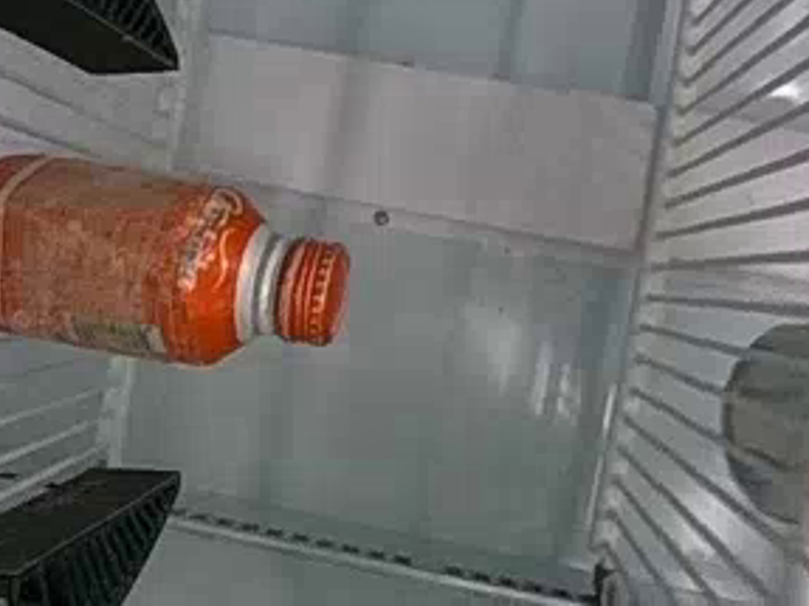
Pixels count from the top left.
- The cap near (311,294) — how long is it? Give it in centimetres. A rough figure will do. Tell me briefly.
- The overall length of the cap near (311,294) works out to 3 cm.
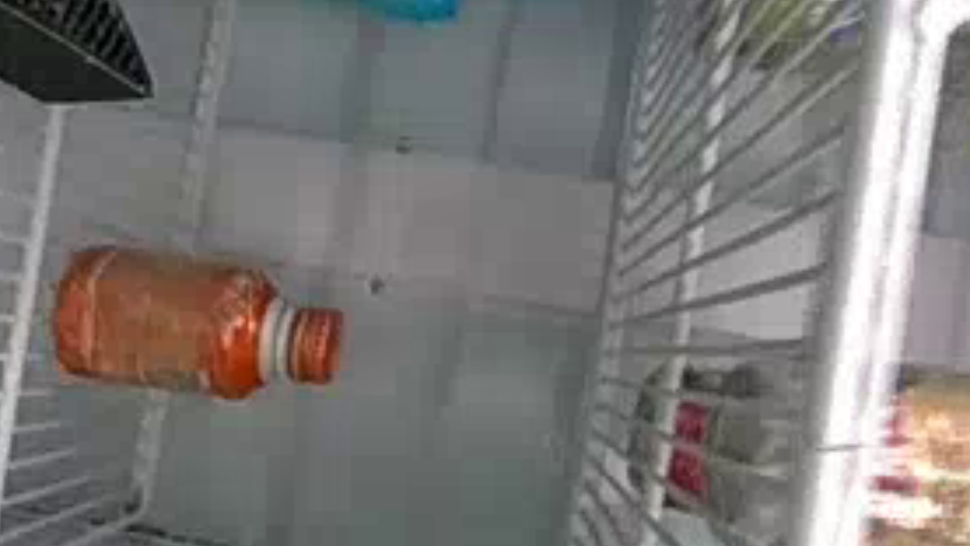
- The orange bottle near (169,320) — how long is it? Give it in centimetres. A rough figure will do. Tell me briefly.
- The overall length of the orange bottle near (169,320) works out to 13 cm.
